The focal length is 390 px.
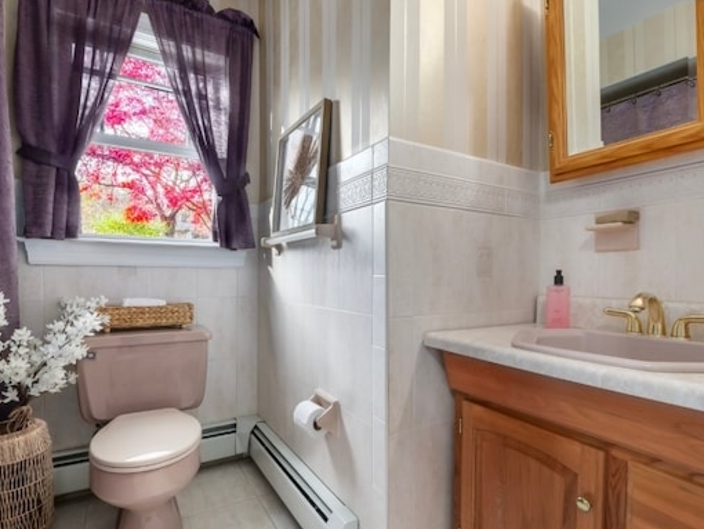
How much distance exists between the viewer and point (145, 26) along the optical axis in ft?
6.79

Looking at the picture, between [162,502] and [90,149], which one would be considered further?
[90,149]

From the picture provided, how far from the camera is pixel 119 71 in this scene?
6.36 ft

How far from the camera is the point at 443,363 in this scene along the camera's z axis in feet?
4.14

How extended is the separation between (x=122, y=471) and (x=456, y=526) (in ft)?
3.65

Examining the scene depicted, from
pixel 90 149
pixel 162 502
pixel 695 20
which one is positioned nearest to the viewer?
pixel 695 20

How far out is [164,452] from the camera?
1367mm

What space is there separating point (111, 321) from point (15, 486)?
656 millimetres

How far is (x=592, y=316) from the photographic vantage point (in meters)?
1.36

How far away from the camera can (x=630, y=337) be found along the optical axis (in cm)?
116

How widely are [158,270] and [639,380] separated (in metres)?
2.04

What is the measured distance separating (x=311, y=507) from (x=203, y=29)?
7.74 ft

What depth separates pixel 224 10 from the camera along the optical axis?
7.06 feet

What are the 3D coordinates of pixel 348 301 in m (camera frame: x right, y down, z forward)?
(-0.01, 0.13, 1.38)

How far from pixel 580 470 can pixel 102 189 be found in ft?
7.54

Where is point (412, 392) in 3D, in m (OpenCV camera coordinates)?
(0.19, 0.40, 1.21)

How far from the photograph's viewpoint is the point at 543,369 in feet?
2.86

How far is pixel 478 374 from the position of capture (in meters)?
1.13

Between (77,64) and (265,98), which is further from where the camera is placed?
(265,98)

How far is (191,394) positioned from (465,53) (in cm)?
183

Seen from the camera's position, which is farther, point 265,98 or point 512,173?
point 265,98

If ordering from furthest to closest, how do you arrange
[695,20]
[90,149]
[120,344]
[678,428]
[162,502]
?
[90,149] > [120,344] > [162,502] > [695,20] > [678,428]

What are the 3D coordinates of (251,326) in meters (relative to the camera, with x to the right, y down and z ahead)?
(-0.58, 0.36, 2.28)
